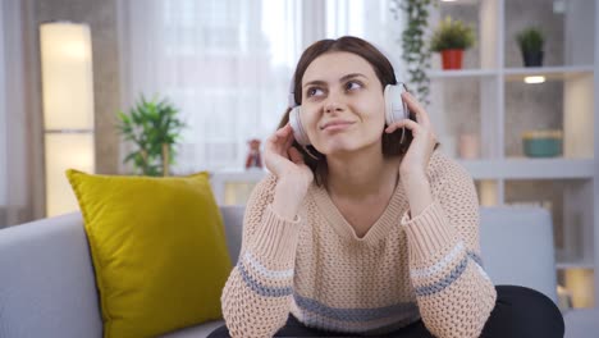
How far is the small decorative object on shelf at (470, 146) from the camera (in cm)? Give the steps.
Opposite edges: (468, 133), (468, 159)
Real span ≈ 12.8 cm
Apparent span = 159 - 133 = 26 px
Focal length ≈ 580 px
Depth = focal length · real span / apparent span = 580 · 12.8 / 26 = 285.5 cm
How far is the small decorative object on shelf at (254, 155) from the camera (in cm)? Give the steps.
Opposite edges: (252, 139), (253, 167)
Real span ≈ 15.2 cm
Apparent span = √((253 - 252)² + (167 - 139)²) = 28 px
Depth = focal length · real span / apparent span = 580 · 15.2 / 28 = 314.9 cm
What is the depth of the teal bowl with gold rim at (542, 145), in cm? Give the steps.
Opposite edges: (522, 142), (563, 142)
Real span ≈ 19.7 cm
Apparent span = 563 - 522 = 41 px
Depth = focal length · real span / apparent span = 580 · 19.7 / 41 = 278.7 cm
